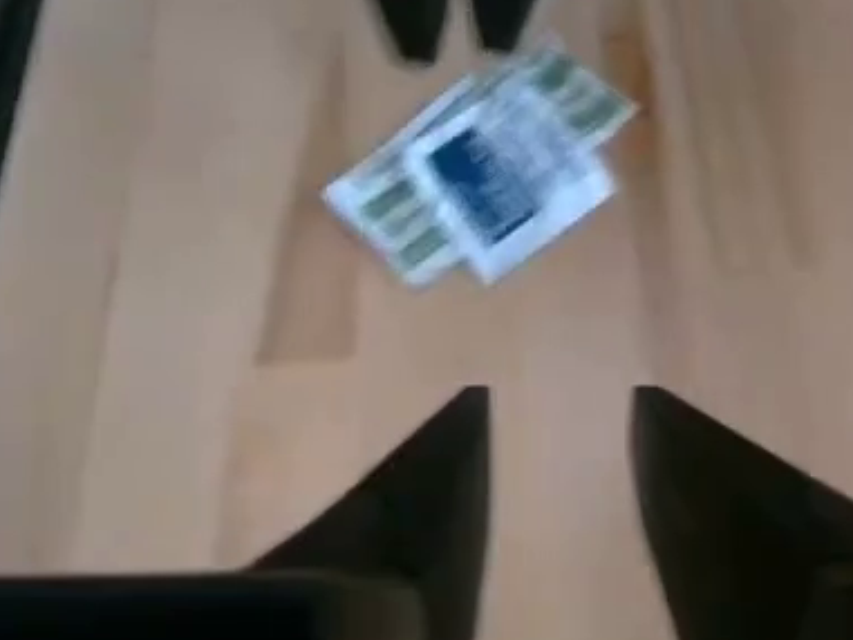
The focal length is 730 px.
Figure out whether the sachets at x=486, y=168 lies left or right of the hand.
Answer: left
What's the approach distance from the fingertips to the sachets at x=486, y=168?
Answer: Something like 4.9 inches.
